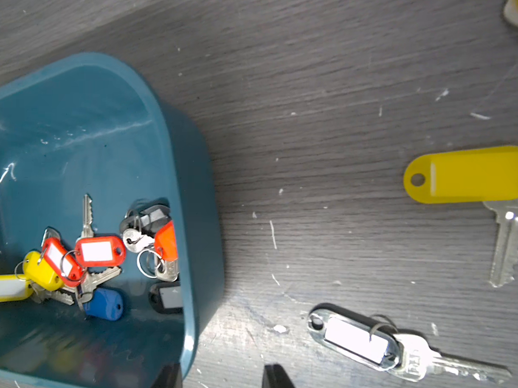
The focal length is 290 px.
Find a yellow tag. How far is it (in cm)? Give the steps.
Position in the image: (492, 173)
Edges: (470, 150), (473, 201)
Size in the image = sqrt((473 - 470)**2 + (201 - 150)**2) = 51 px
Physical size ~ 2.2 cm
Depth = focal length * physical size / size in the image = 290 * 2.2 / 51 = 12.5 cm
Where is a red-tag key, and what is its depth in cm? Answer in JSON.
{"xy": [102, 250], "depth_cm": 22.1}
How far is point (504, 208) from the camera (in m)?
0.128
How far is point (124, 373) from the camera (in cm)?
16.9
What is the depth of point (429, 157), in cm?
13.6
